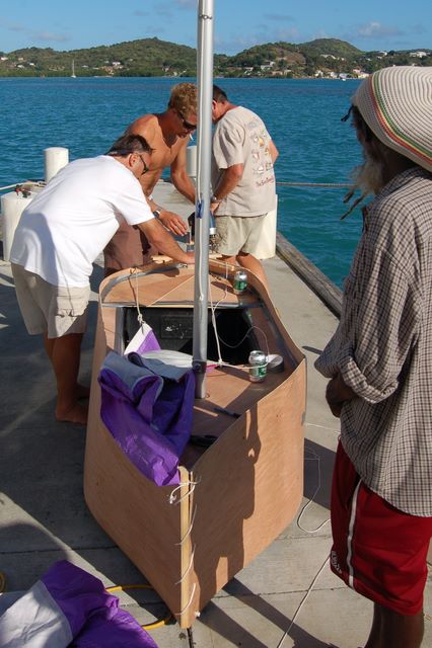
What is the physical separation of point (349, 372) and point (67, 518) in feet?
6.20

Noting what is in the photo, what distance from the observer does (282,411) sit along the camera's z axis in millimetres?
2551

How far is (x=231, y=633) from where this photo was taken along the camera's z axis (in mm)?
2434

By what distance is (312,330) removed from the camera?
5.32 m

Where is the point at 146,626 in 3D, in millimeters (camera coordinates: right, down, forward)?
(-256, 1115, 2422)

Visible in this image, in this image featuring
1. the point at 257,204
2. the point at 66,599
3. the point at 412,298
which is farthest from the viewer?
the point at 257,204

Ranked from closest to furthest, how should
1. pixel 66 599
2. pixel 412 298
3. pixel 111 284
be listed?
1. pixel 412 298
2. pixel 66 599
3. pixel 111 284

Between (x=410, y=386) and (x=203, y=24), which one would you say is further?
(x=203, y=24)

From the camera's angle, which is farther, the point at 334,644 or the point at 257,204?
the point at 257,204

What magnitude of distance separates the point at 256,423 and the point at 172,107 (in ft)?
8.51

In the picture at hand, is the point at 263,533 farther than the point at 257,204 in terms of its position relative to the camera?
No

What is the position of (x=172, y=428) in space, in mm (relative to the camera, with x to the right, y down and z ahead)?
(-151, 368, 2305)

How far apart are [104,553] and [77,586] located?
0.52 metres

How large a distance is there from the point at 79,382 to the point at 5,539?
1630mm

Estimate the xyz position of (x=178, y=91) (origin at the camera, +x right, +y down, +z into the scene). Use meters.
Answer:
(-0.23, -1.46, 4.11)

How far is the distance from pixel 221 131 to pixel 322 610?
3.45 metres

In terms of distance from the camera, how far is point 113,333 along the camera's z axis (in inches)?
127

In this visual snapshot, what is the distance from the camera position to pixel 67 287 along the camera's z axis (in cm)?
350

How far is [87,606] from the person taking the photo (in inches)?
87.5

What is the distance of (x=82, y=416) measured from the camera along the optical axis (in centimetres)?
381

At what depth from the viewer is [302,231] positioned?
16.8 m

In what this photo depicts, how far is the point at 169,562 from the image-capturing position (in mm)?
2346

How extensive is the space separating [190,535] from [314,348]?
2.90 m
